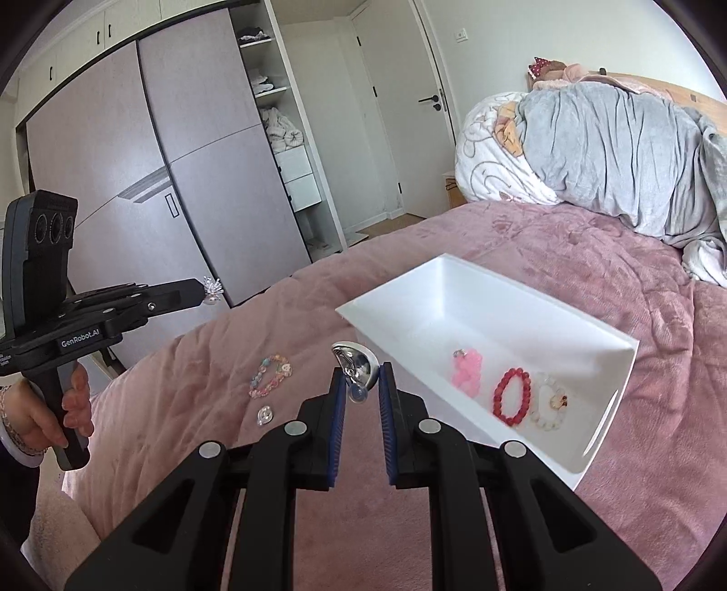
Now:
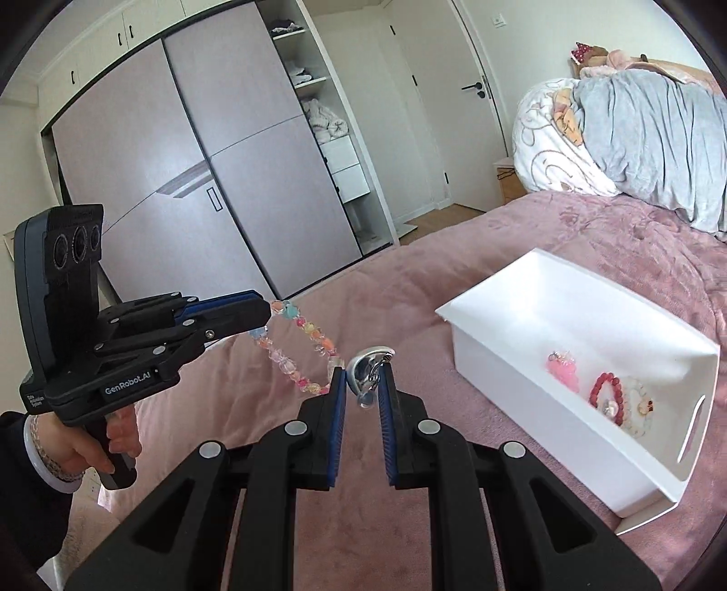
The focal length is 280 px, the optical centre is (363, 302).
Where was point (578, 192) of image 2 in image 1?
[517, 201]
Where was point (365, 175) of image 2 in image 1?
[317, 185]
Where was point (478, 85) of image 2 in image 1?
[435, 98]
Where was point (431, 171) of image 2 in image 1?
[385, 181]
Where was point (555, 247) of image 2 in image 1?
[481, 253]
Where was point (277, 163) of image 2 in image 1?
[233, 171]
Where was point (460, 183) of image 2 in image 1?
[413, 193]
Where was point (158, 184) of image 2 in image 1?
[120, 188]
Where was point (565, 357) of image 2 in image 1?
[470, 353]
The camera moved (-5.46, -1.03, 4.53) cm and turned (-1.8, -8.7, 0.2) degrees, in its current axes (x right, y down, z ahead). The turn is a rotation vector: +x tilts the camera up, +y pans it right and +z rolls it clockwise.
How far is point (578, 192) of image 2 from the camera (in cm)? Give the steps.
Match in image 1: (517, 201)
Lens distortion: too large to triangulate
Depth by eye ~ 58.5 cm
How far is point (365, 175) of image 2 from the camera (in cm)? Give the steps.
Match in image 1: (317, 185)
Lens distortion: too large to triangulate
Depth by eye ~ 160.0 cm
